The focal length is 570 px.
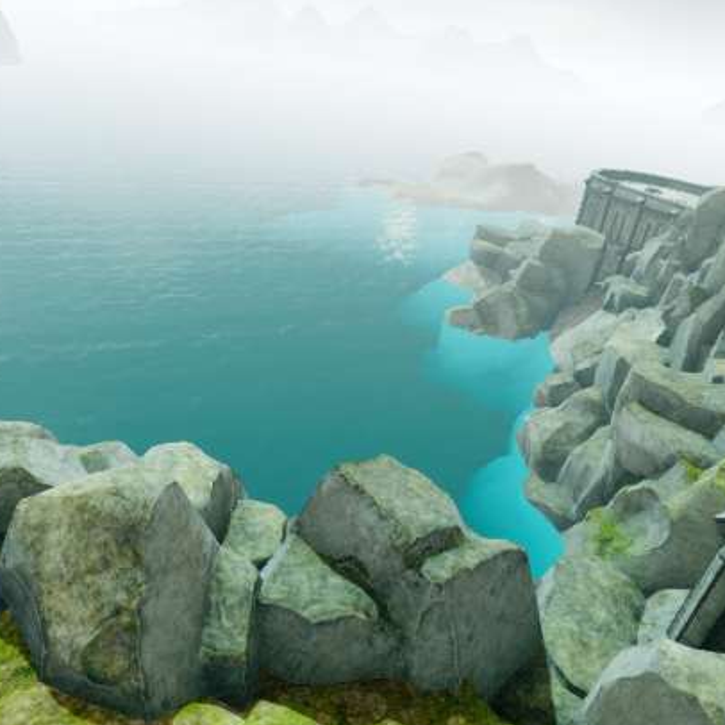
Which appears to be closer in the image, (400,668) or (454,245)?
(400,668)

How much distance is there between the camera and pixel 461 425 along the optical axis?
4737 centimetres

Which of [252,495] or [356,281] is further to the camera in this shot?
[356,281]

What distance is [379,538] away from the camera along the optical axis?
15234 millimetres

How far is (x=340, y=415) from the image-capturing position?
6049cm

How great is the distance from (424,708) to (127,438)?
33542mm

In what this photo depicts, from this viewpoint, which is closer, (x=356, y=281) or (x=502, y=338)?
(x=502, y=338)

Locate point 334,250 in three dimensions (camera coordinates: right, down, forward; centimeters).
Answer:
(-333, -1411, 7813)

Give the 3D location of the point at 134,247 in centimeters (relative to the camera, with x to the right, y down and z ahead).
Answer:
(-2700, -1321, 7325)

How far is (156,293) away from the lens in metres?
66.3

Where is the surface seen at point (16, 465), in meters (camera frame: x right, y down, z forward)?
(-9.64, 2.98, 16.50)

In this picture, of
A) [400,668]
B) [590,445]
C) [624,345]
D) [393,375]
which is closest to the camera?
[400,668]

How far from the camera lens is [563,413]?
31781 mm

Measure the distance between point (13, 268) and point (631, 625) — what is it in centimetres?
7831

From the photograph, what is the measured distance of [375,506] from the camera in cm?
1569

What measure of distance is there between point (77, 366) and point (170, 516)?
37.3 meters

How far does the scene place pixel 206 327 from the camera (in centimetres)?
6235

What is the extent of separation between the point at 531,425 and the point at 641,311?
43.7 feet

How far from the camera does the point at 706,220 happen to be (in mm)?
37078

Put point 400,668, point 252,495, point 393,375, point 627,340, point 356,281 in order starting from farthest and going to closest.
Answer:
point 356,281, point 393,375, point 252,495, point 627,340, point 400,668

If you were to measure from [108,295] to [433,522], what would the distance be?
60369mm

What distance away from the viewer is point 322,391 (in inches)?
2417

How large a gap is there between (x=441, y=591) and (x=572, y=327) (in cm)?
3697
